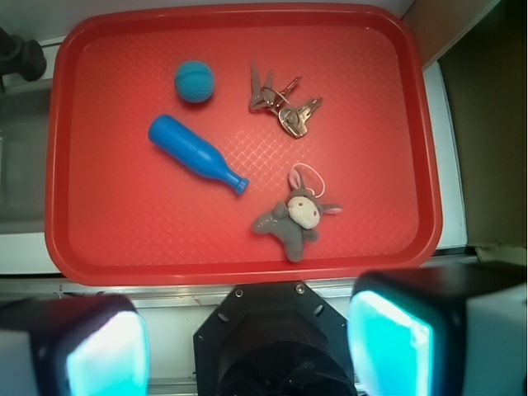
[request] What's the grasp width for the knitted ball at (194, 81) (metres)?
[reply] ~0.037 metres
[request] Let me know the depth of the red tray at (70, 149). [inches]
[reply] ~11.1 inches
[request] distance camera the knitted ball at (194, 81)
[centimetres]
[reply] ~25.3 centimetres
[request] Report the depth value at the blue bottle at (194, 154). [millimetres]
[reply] ~254 millimetres
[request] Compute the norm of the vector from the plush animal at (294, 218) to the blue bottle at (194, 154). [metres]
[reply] ~0.110 metres
